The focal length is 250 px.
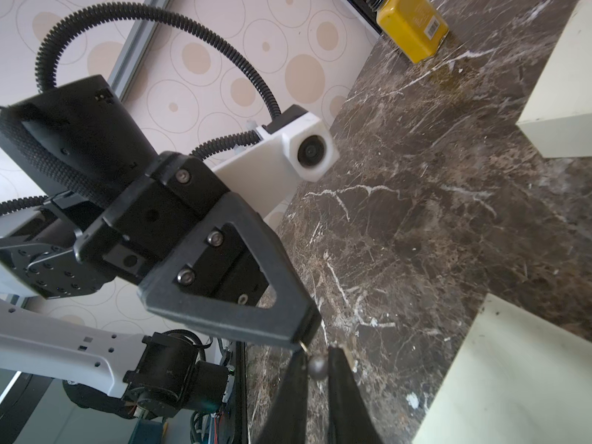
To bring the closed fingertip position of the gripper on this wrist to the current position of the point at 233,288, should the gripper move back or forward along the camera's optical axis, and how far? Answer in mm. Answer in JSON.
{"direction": "forward", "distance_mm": 46}

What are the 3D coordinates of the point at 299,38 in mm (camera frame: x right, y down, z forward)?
(11, -416, 602)

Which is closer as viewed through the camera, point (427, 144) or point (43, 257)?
point (43, 257)

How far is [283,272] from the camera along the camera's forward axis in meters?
0.11

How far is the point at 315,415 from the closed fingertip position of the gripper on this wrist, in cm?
18.3

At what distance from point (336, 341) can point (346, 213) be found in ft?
0.52

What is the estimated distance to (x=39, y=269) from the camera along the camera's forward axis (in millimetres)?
207

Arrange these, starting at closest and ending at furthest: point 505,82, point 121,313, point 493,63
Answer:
point 505,82
point 493,63
point 121,313

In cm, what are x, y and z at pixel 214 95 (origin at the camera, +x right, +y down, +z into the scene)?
(-18.7, -27.6, 59.8)

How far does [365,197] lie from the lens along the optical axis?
1.043 feet

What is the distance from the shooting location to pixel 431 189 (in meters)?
0.22

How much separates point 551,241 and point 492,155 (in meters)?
0.08

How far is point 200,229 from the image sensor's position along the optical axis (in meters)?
0.13

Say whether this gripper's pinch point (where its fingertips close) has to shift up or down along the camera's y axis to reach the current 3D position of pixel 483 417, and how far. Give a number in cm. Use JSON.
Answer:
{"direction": "down", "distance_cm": 2.4}

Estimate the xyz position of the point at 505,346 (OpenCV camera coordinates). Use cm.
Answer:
(8.9, 4.9, 9.8)

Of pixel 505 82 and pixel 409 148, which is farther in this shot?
pixel 409 148

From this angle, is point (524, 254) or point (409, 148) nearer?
point (524, 254)

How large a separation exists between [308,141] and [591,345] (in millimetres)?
153

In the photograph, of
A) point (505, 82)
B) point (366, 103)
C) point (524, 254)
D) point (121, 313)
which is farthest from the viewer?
point (121, 313)

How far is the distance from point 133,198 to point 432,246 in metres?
0.20

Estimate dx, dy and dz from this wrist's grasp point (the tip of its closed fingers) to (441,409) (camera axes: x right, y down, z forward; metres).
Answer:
(0.058, 0.032, 0.015)

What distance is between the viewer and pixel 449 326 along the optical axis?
157mm

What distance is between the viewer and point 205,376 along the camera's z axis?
15.99 inches

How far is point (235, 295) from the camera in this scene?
14.3 cm

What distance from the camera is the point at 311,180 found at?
0.17 metres

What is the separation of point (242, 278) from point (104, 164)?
10.8 cm

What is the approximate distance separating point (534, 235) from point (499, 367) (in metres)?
0.08
